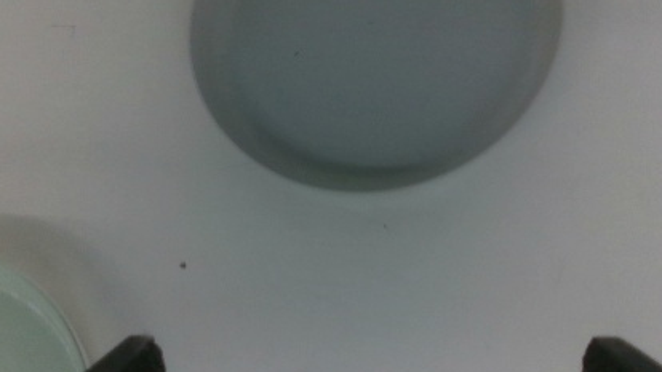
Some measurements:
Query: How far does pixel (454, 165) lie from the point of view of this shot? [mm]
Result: 346 millimeters
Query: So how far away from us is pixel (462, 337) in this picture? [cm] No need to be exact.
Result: 32 centimeters
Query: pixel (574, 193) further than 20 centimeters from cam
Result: Yep
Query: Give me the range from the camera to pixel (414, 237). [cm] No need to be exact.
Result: 34 centimeters
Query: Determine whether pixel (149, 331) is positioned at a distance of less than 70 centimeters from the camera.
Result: Yep
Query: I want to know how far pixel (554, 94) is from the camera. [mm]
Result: 352 millimeters
